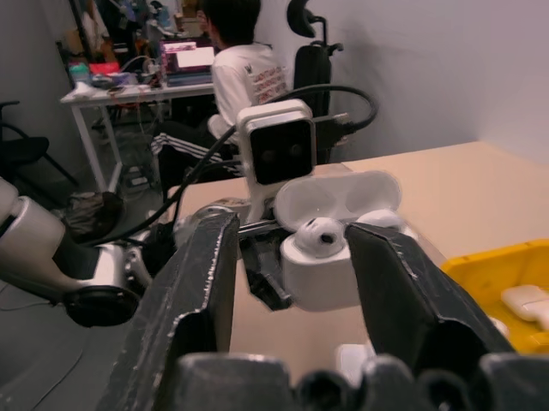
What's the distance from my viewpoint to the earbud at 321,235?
Approx. 6.4 in
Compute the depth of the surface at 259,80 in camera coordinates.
Approx. 49.7 in
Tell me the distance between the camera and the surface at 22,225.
Approx. 10.3 in
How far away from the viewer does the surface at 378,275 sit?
Approx. 3.1 in
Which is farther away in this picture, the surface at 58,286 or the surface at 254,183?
The surface at 58,286
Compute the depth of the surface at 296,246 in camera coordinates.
Approx. 6.6 in
